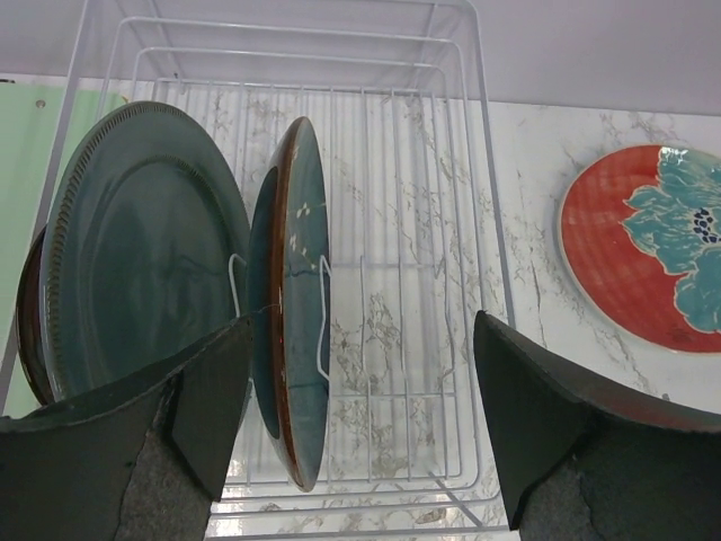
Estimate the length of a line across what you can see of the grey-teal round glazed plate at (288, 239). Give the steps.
Real span ~ 15.9 cm
Edges: (288, 129), (288, 470)
Span in the image = 470 - 129 = 341 px
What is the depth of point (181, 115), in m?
0.258
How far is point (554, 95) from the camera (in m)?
0.477
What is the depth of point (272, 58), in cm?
42.0
